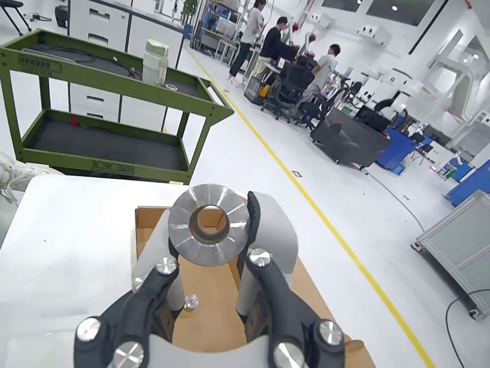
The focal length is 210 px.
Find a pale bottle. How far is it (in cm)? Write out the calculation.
Location: (155, 61)
Opposite edges: (143, 60), (167, 65)
Size in pixels = sqrt((167 - 143)**2 + (65 - 60)**2) = 25 px
True size ~ 8.4 cm
Distance = focal length * true size / size in pixels = 210 * 8.4 / 25 = 70.6 cm
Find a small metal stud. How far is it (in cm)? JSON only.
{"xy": [191, 300], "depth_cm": 37.2}
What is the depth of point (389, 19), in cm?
576.2
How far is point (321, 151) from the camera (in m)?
3.639
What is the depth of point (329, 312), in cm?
54.2
